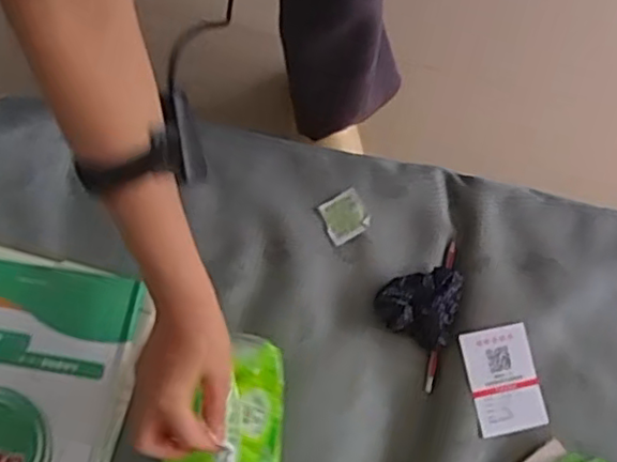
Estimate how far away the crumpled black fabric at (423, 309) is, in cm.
70.0
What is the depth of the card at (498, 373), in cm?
68.1
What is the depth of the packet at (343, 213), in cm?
74.0
